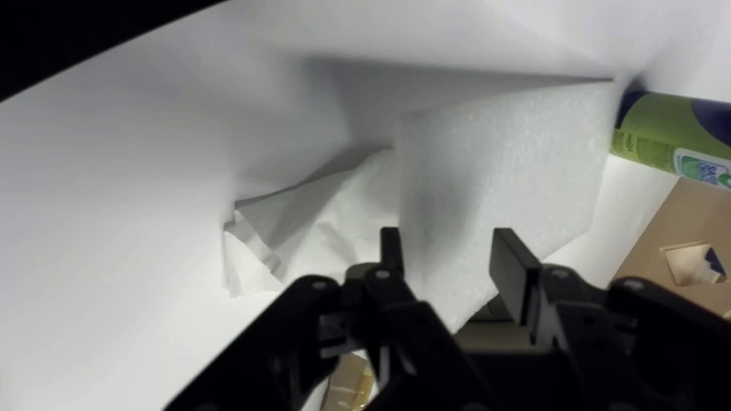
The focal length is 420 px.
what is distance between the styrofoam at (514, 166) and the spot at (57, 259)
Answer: 24.3 centimeters.
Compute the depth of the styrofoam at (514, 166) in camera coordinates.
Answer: 23.8 centimeters.
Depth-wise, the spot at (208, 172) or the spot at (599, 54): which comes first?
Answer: The spot at (208, 172).
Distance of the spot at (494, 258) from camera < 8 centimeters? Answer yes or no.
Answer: No.
